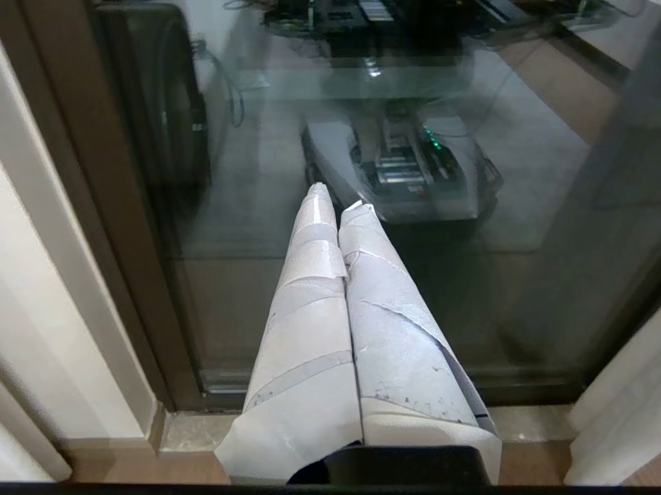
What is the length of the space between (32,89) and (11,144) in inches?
2.66

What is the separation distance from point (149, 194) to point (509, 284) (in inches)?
24.83

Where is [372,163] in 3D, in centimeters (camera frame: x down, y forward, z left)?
(-11.9, 64.1, -5.7)

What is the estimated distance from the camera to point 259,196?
661 mm

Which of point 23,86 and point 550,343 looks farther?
point 550,343

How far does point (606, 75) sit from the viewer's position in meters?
0.579

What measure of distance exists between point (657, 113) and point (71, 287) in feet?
2.773

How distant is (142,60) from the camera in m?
0.507

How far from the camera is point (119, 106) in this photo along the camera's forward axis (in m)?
0.522

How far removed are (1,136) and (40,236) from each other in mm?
130

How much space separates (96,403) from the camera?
798 mm

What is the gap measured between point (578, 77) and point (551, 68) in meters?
0.036

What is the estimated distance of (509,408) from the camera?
3.452 ft

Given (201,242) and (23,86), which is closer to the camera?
(23,86)

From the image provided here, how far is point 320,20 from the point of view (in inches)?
20.07

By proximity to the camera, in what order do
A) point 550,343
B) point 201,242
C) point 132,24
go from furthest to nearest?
point 550,343
point 201,242
point 132,24

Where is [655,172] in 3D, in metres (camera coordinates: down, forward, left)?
(-0.111, 0.697, -0.483)

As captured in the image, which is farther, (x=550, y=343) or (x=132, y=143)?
(x=550, y=343)

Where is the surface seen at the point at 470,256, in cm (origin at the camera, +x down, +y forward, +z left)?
(1.6, 76.5, -23.2)

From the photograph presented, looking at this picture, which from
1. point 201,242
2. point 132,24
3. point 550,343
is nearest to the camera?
point 132,24

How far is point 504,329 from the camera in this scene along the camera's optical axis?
932mm

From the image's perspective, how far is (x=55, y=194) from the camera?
1.874ft

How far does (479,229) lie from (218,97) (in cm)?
44.1
